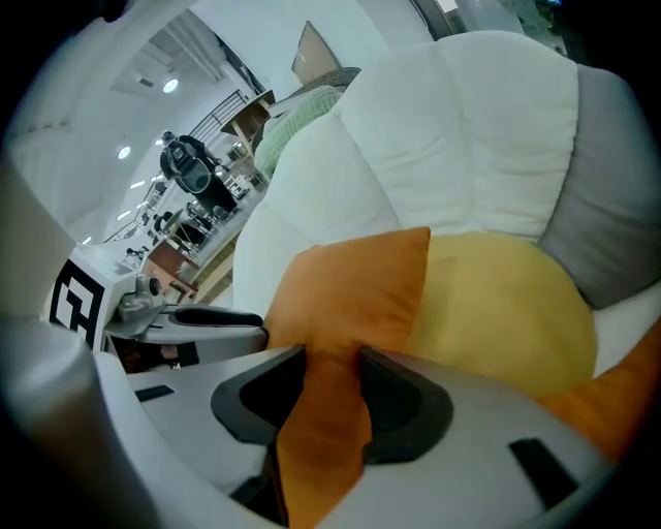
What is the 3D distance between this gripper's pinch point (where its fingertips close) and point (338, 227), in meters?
0.221

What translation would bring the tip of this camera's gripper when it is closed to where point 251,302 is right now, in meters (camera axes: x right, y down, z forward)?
(-0.159, 0.017, 0.197)

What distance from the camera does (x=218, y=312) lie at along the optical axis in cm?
14.8

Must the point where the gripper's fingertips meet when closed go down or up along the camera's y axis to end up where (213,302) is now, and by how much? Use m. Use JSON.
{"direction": "down", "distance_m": 0.257}

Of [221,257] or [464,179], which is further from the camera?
[221,257]

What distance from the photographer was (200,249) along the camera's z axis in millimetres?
2025

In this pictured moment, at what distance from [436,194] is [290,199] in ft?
0.898

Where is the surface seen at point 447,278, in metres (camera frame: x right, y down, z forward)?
(0.163, 0.013, 0.187)

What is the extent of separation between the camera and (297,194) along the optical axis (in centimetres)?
29.8

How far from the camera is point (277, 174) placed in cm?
32.3

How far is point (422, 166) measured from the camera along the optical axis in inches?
7.95

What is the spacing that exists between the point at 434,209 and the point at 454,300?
0.499 ft

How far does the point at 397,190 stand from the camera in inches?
9.65

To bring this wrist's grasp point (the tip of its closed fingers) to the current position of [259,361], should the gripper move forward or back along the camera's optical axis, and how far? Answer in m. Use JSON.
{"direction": "back", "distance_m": 0.038}

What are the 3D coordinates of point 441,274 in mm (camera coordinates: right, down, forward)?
(159, 8, 196)

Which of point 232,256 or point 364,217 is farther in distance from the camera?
point 232,256

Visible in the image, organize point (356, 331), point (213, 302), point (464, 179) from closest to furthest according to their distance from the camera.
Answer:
point (356, 331), point (464, 179), point (213, 302)

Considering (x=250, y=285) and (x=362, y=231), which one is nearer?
(x=362, y=231)

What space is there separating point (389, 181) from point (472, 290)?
0.217 metres

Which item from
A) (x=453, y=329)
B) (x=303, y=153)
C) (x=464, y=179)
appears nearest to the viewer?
(x=453, y=329)

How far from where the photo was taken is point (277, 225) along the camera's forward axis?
1.044 feet

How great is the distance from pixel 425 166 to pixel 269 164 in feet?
1.557

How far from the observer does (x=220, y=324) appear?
0.488 ft

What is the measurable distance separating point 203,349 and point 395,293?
14.3cm

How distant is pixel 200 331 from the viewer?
92 millimetres

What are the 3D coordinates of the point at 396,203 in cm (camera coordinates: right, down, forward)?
(11.8, -11.9, 25.6)

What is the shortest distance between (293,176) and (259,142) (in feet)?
1.701
